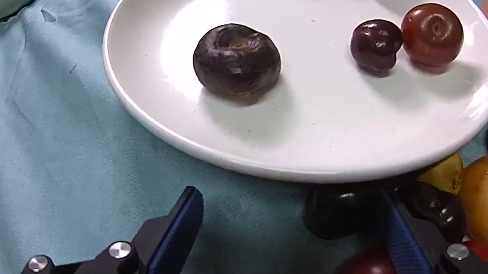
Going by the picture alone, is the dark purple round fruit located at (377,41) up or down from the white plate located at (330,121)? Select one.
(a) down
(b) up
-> b
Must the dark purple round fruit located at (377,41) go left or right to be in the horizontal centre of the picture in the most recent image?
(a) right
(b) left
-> b
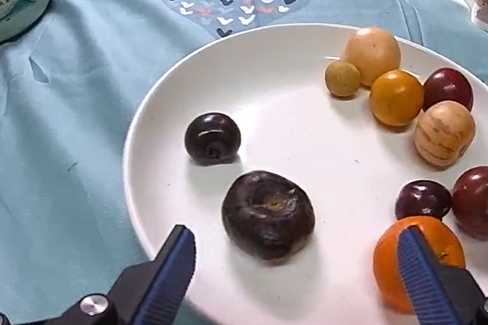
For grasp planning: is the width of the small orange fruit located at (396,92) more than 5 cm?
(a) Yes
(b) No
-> b
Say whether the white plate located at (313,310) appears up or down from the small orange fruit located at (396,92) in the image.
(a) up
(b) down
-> b
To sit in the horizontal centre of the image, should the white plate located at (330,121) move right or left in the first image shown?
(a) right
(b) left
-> b
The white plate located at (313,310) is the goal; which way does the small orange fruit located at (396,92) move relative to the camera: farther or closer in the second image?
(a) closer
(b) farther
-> a
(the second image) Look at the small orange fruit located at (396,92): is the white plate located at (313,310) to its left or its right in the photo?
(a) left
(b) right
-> a
